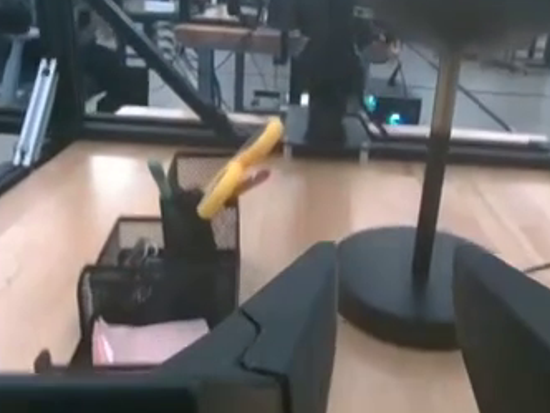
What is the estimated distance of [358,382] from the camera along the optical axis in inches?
14.12

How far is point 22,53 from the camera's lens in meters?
0.80

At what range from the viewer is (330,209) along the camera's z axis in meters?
0.62

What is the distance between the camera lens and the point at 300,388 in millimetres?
71

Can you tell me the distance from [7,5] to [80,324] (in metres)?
0.57

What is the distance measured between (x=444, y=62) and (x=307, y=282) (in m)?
0.29

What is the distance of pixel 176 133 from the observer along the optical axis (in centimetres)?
79.7

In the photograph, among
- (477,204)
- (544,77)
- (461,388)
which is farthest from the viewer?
(544,77)

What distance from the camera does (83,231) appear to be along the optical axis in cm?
54.6

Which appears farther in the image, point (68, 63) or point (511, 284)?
point (68, 63)

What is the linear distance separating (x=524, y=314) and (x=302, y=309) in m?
0.03

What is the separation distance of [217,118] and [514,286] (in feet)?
2.35

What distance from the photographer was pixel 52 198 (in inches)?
24.40

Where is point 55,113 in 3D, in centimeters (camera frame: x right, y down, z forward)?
(-30.2, -13.0, 79.0)

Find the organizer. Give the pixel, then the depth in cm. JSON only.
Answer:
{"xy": [156, 302], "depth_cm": 37.3}

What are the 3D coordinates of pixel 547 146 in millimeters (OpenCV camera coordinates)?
(434, -95, 802)

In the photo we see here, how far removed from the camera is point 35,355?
1.244 ft

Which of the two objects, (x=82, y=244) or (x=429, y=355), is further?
(x=82, y=244)
